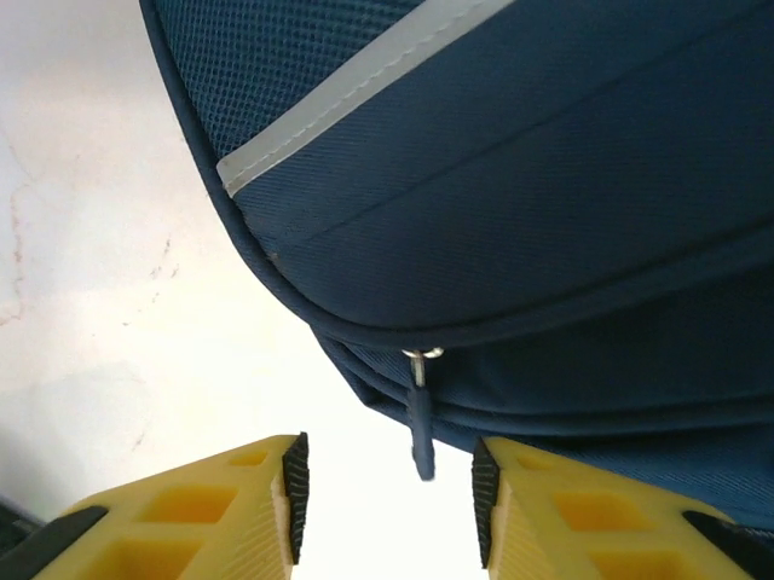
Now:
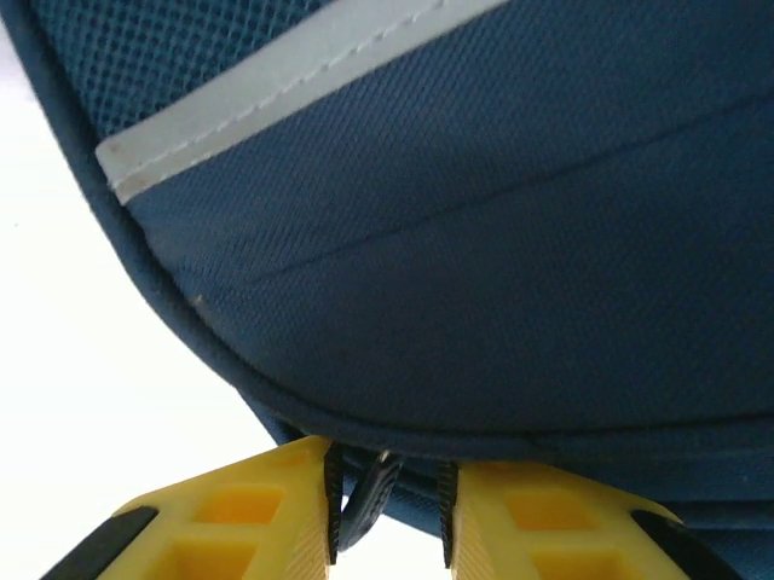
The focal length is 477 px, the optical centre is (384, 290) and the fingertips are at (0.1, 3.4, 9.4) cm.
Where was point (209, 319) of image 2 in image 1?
[282, 267]
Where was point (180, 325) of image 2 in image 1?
[263, 274]
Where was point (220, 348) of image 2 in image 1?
[286, 286]
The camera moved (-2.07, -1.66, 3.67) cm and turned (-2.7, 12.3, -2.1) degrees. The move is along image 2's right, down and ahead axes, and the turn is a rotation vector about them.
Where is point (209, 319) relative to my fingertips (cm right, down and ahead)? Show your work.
In image 1: (282, 267)
Lens distortion: small
Corrected for the turn = (282, 267) rotated by (2.7, -12.3, 2.1) degrees = (169, 236)
Shift in y = 236 - 319 = -83 px
Pixels from centre = 236 - 290 = -54 px
Depth = (focal length * move down - pixels from centre * move ahead) / shift = (477 * (-1.66) - (-54) * 3.67) / (-83) = (-791.82 - (-198.18)) / (-83) = -593.64 / (-83) = 7.2 cm
Right of the camera = (x - centre x) * depth / focal length = (209 - 384) * 7.2 / 477 = -2.6 cm
Down from the camera = (y - centre y) * depth / focal length = (319 - 290) * 7.2 / 477 = 0.4 cm
Offset = (right, down, depth) - fingertips = (-2.6, 0.4, 7.2) - (0.1, 3.4, 9.4) = (-2.7, -3.0, -2.2) cm
Between the fingers? no
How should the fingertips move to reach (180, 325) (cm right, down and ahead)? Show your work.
In image 1: (263, 274)
Lens distortion: small
Corrected for the turn = (263, 274) rotated by (2.7, -12.3, 2.1) degrees = (146, 242)
Shift in y = 242 - 325 = -83 px
Pixels from centre = 242 - 290 = -48 px
Depth = (focal length * move down - pixels from centre * move ahead) / shift = (477 * (-1.66) - (-48) * 3.67) / (-83) = (-791.82 - (-176.16)) / (-83) = -615.66 / (-83) = 7.4 cm
Right of the camera = (x - centre x) * depth / focal length = (180 - 384) * 7.4 / 477 = -3.2 cm
Down from the camera = (y - centre y) * depth / focal length = (325 - 290) * 7.4 / 477 = 0.5 cm
Offset = (right, down, depth) - fingertips = (-3.2, 0.5, 7.4) - (0.1, 3.4, 9.4) = (-3.3, -2.9, -2.0) cm
Between the fingers? no
